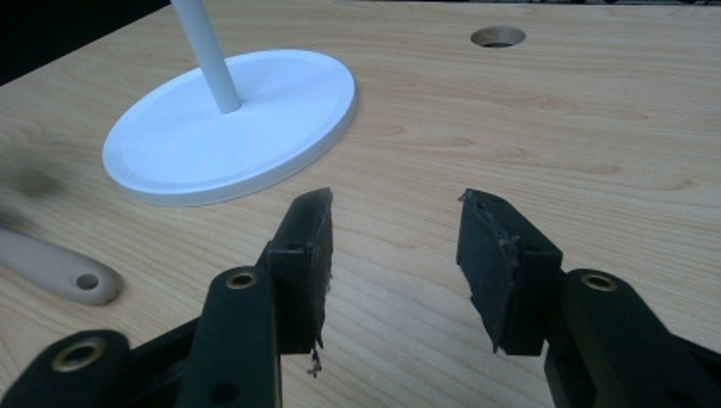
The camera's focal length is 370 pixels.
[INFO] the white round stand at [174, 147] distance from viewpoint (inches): 11.0
